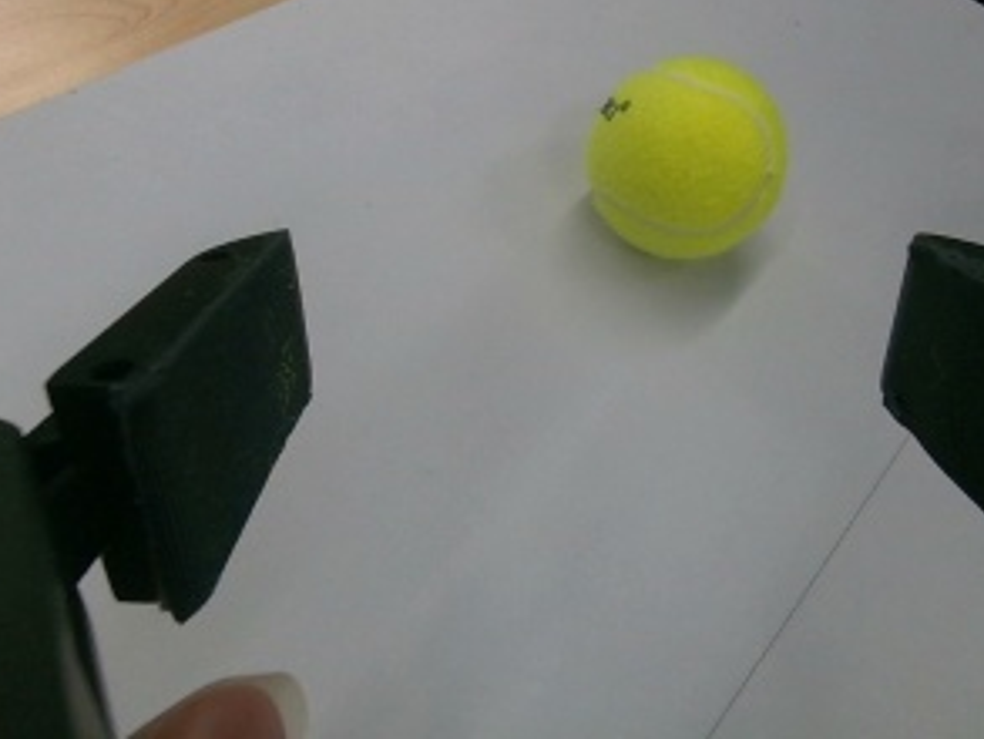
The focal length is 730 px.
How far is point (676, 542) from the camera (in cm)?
21.0
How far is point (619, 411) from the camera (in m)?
0.230
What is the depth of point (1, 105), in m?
0.286
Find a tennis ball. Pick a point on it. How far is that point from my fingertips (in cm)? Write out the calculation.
Where the fingertips would meet: at (582, 304), depth ≈ 10.8 cm
Tennis ball: at (686, 152), depth ≈ 21.9 cm
Ahead = object depth − fingertip depth = 21.9 − 10.8 = 11.1 cm
Right of the fingertips ≈ 3.6 cm
Down from the fingertips ≈ -5.1 cm
Total distance = √(ahead² + right² + down²) = √(11.1² + 3.6² + (-5.1)²) = 12.7 cm
